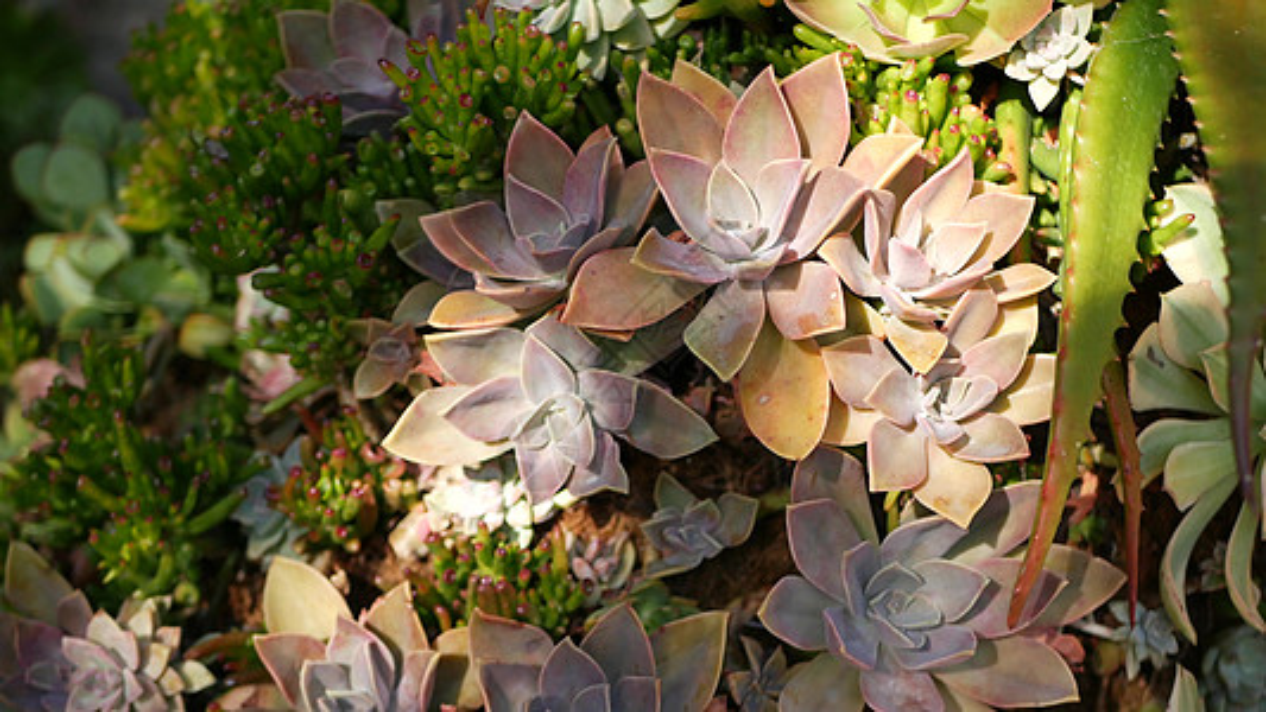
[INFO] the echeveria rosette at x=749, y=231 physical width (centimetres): 11.1
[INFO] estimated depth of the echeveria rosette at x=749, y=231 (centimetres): 60.0
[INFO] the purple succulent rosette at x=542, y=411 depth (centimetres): 61.6
